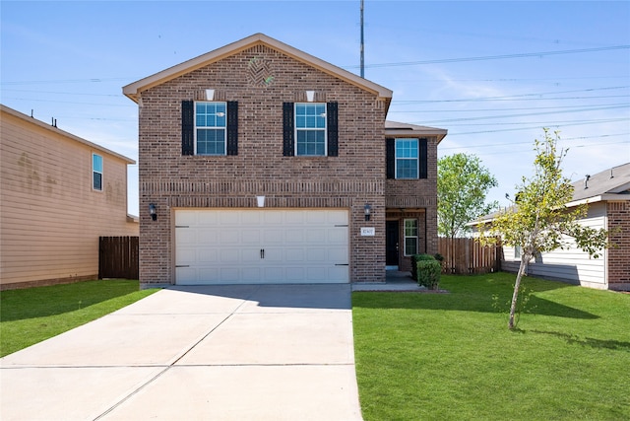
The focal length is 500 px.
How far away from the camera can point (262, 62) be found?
14445mm

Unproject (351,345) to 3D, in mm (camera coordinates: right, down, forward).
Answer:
(571, 2085, 7660)

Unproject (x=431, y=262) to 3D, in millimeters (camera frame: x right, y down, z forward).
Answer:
(3136, 1403, 13320)

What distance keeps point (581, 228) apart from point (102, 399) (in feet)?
25.7

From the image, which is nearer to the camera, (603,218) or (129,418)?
(129,418)

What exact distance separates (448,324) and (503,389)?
320cm

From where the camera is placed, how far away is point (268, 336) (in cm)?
837

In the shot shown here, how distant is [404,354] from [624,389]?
103 inches

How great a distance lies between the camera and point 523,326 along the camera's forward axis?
8.81 meters

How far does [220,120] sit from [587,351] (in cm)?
1081

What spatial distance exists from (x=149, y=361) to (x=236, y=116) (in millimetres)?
8671

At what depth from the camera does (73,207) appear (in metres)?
19.5

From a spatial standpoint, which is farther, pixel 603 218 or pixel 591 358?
pixel 603 218

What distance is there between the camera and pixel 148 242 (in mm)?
14172

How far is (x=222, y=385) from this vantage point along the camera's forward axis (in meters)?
5.97

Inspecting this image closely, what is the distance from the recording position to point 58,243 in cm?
1852

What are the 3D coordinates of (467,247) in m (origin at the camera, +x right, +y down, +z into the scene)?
(6.40, 1.57, 20.84)

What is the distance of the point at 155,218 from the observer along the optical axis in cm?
1413

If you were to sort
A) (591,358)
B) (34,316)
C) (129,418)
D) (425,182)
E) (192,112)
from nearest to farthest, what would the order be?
(129,418), (591,358), (34,316), (192,112), (425,182)

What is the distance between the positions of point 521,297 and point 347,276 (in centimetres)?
463

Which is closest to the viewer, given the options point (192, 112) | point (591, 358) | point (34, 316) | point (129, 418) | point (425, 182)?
point (129, 418)

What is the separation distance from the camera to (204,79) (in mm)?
14352

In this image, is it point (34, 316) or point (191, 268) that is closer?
point (34, 316)
